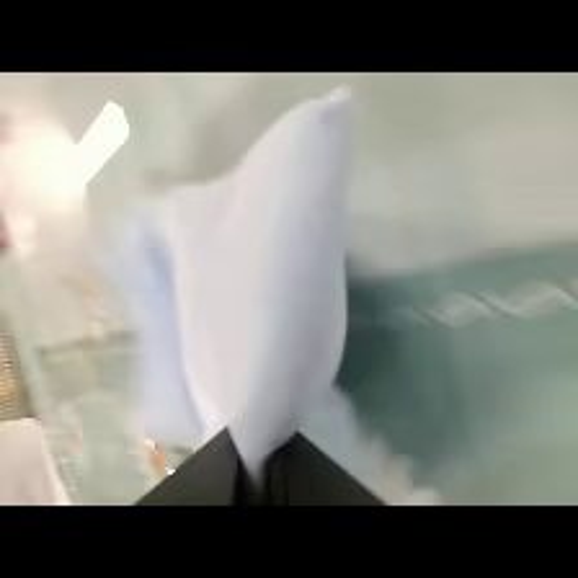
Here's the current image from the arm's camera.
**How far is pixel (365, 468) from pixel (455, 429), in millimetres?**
65 mm.

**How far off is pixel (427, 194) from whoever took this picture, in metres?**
0.243 m.

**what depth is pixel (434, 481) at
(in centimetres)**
28.1 cm.

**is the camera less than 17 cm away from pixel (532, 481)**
Nope.

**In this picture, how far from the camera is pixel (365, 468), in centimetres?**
31.4 cm.

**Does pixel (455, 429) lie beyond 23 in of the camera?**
Nope.

